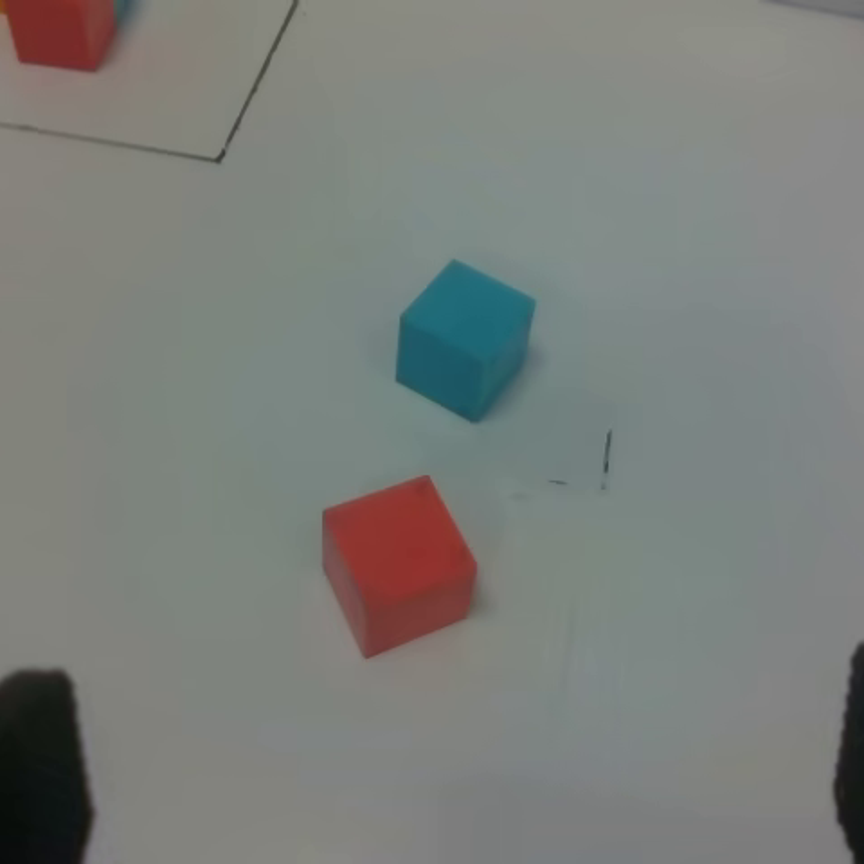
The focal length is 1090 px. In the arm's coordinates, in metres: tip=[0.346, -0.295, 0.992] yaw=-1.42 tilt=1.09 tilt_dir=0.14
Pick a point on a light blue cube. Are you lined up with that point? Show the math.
Light blue cube: pixel (467, 328)
Where the gripper would land, going straight down: below the image
Error right in the image ≈ 0.032 m
Error up in the image ≈ 0.243 m
Image right, in the arm's axes = (cos(yaw), sin(yaw)) = (cos(-1.42), sin(-1.42)) = (0.150, -0.989)
Image up, in the arm's axes = (-sin(yaw), cos(yaw)) = (0.989, 0.150)
Move = error right × image right + error up × image up = 0.032 × (0.150, -0.989) + 0.243 × (0.989, 0.150) = (0.245, 0.005) m
Goal = tip + move = (0.346, -0.295) + (0.245, 0.005) = (0.591, -0.290) m
Distance to move = √(0.245² + 0.005²) = 0.245 m
Lined up (within 0.02 m)? 0.245 ≥ 0.02, so no
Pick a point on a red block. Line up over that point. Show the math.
Red block: pixel (398, 558)
Where the gripper would land, going straight down: below the image
Error right in the image ≈ 0.004 m
Error up in the image ≈ 0.142 m
Image right, in the arm's axes = (cos(yaw), sin(yaw)) = (cos(-1.42), sin(-1.42)) = (0.150, -0.989)
Image up, in the arm's axes = (-sin(yaw), cos(yaw)) = (0.989, 0.150)
Move = error right × image right + error up × image up = 0.004 × (0.150, -0.989) + 0.142 × (0.989, 0.150) = (0.141, 0.017) m
Goal = tip + move = (0.346, -0.295) + (0.141, 0.017) = (0.487, -0.278) m
Distance to move = √(0.141² + 0.017²) = 0.142 m
Lined up to begin with (within 0.02 m)? 0.142 ≥ 0.02, so no
